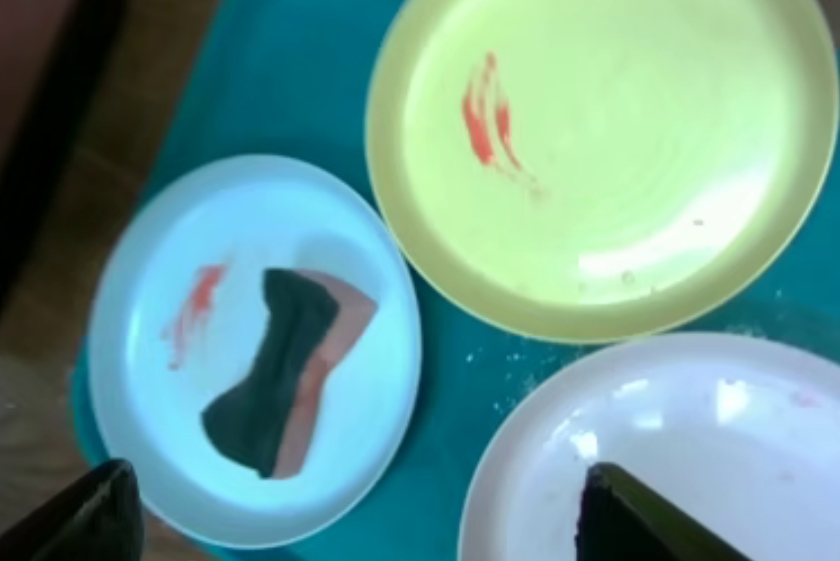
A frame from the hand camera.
(1) teleop check: sideways distance from claw to the white plate located at (814,440)? Give it in inches.
Solution: 6.7 right
(2) How deep is the white plate located at (814,440) relative to the fingertips, in the gripper's pointing direction? Give it in inches. Digits only.
Solution: 5.7
